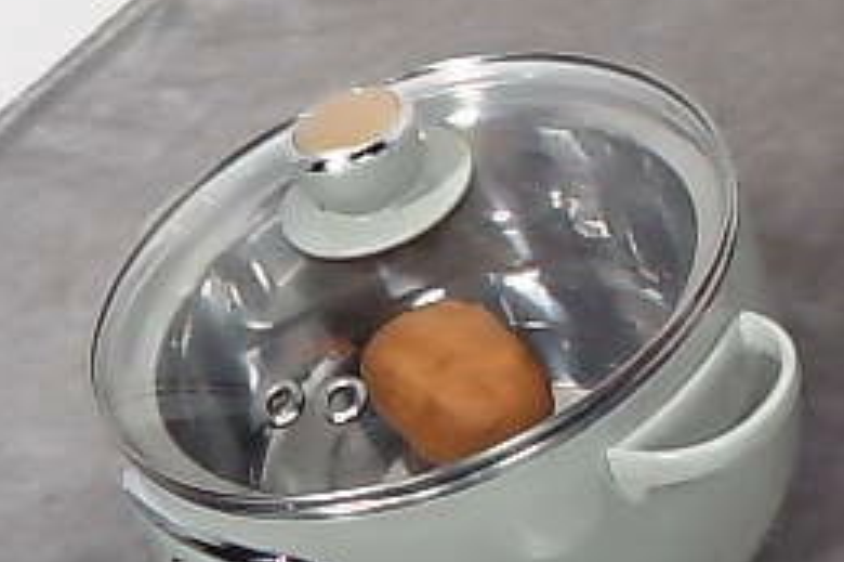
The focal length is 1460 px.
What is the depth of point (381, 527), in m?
0.445
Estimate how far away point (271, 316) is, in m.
0.553
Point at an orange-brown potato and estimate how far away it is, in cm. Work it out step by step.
Position in the image: (459, 384)
Edge pixels: (381, 413), (520, 343)
Apparent span = √((520 − 381)² + (413 − 343)²) = 156 px
Real span ≈ 6.0 cm
Distance = focal length × real span / apparent span = 1460 × 6.0 / 156 = 56.2 cm
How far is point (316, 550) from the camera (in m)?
0.457
